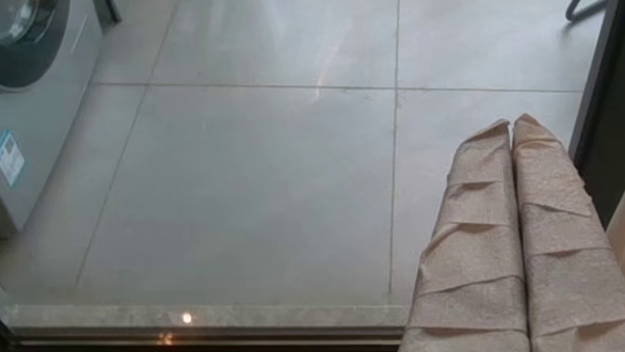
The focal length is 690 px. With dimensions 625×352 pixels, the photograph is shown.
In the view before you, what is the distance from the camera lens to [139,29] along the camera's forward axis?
181.7cm

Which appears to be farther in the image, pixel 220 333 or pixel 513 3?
pixel 513 3

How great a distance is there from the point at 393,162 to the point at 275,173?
24.9 cm

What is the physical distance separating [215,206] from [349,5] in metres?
0.677

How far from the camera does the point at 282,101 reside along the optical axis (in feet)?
5.364

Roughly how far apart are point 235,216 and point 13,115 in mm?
430

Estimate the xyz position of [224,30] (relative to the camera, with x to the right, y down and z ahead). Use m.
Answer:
(-0.204, -0.360, 1.799)

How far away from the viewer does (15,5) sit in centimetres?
136.5

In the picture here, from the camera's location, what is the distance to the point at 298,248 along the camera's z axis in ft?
4.563

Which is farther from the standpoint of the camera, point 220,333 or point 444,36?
point 444,36

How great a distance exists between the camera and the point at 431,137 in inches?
60.09

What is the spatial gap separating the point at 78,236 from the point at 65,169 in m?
0.177

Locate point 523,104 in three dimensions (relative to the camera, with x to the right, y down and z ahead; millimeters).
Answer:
(494, -167, 1558)

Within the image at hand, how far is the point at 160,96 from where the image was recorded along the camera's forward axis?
5.492 ft

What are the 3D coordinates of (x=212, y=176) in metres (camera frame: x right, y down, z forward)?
(-0.196, 0.003, 1.520)

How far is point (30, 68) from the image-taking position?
139.4cm

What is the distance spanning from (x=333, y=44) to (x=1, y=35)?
725 millimetres

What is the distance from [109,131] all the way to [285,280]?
0.551 m

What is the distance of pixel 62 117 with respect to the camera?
1.548 m

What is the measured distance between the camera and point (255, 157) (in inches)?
60.56
